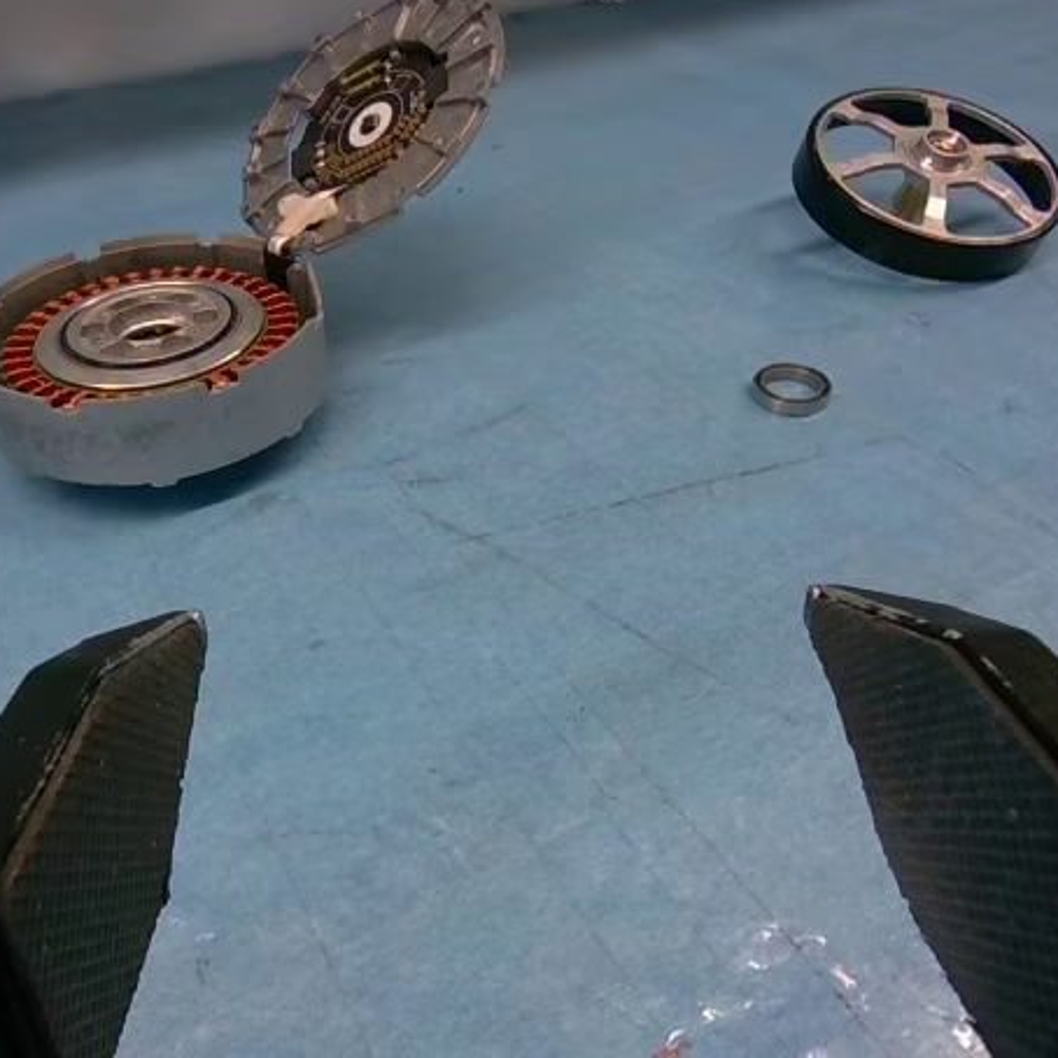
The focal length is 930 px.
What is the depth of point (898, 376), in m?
0.303
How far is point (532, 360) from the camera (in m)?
0.310
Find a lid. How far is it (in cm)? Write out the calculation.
Location: (383, 108)
Edges: (258, 231), (487, 2)
Size in pixels = √((487 − 258)² + (231 − 2)²) = 324 px
Real size ≈ 9.7 cm
Distance from the camera = focal length × real size ÷ size in pixels = 930 × 9.7 ÷ 324 = 27.8 cm
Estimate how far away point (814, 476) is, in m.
0.271
